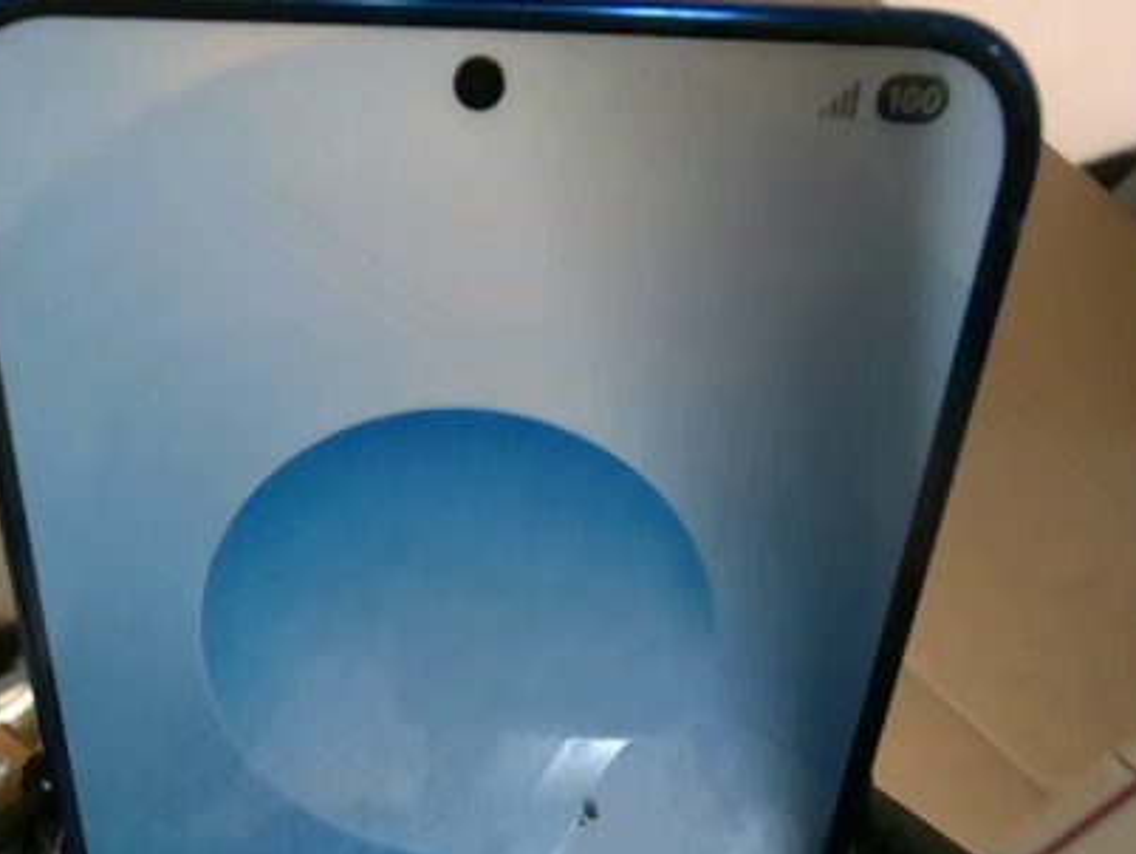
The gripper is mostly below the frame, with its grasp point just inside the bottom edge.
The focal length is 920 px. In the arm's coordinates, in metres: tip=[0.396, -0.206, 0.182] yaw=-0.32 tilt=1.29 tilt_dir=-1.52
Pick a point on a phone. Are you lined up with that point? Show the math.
Phone: pixel (481, 295)
Going straight down, the gripper lands at: (450, 834)
Gap right in the picture: about 0.040 m
Gap up in the picture: about 0.027 m
Picture right, in the arm's axes = (cos(yaw), sin(yaw)) = (cos(-0.32), sin(-0.32)) = (0.949, -0.315)
Picture up, in the arm's axes = (-sin(yaw), cos(yaw)) = (0.315, 0.949)
Move = gap right * picture right + gap up * picture up = 0.040 * (0.949, -0.315) + 0.027 * (0.315, 0.949) = (0.046, 0.013) m
Target = tip + move = (0.396, -0.206) + (0.046, 0.013) = (0.442, -0.193) m
Distance to move = sqrt(0.046^2 + 0.013^2) = 0.048 m
Lined up (within 0.02 m)? 0.048 >= 0.02, so no
